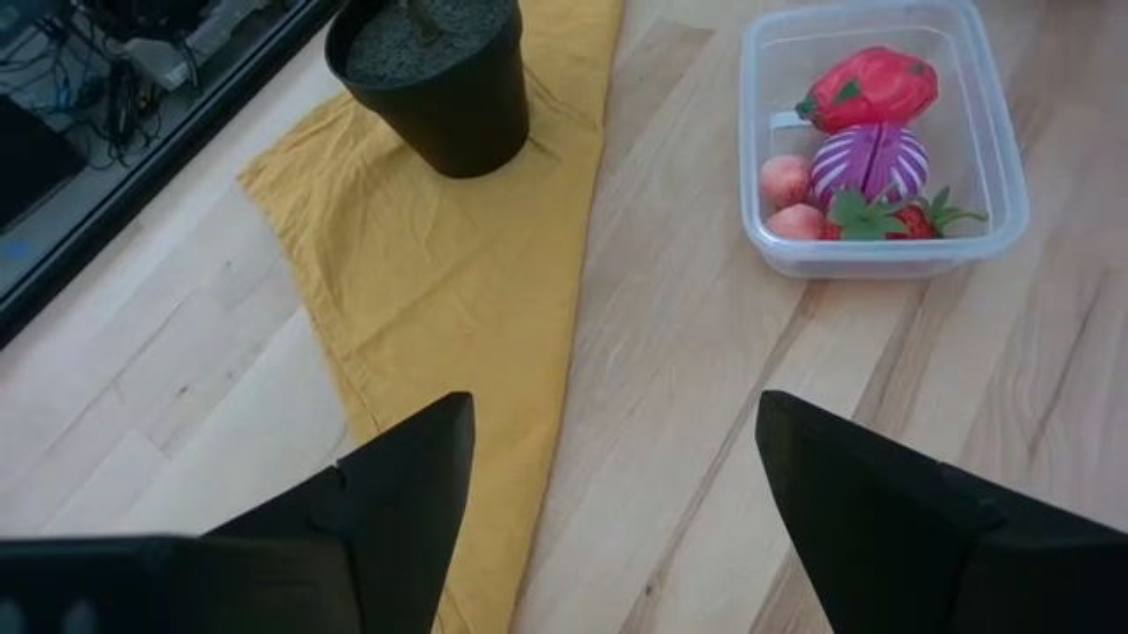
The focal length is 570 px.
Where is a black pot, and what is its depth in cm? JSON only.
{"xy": [455, 113], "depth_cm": 33.3}
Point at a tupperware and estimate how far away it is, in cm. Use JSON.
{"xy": [797, 41], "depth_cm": 33.3}
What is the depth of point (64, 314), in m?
0.426
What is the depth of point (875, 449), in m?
0.078
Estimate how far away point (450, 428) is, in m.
0.090
